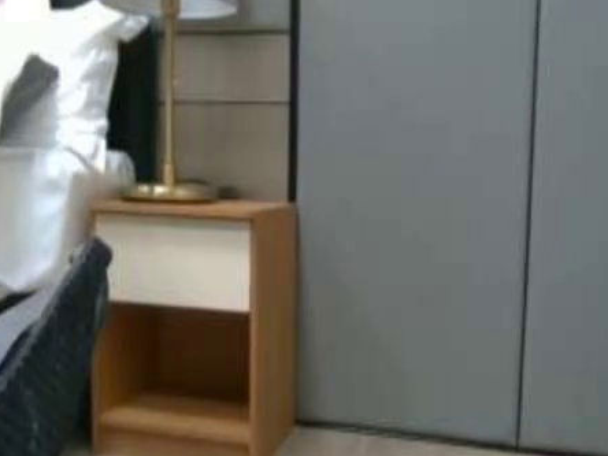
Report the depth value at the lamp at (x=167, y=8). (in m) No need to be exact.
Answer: 1.53 m or so.
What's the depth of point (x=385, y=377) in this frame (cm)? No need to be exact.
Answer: Approximately 162 cm.
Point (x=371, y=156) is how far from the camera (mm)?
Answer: 1586 mm, roughly.
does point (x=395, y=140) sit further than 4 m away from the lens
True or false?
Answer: false
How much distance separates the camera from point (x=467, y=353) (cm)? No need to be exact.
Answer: It's roughly 156 cm from the lens.
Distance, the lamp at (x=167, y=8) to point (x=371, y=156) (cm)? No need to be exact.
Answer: Close to 52 cm.
